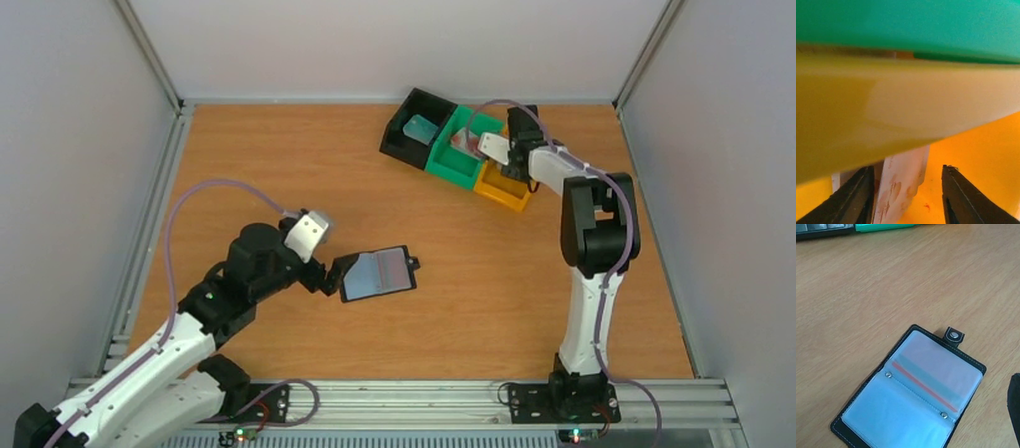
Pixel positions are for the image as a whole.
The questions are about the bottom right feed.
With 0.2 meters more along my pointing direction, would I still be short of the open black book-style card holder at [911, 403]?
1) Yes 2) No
2

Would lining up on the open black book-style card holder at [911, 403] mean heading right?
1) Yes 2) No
1

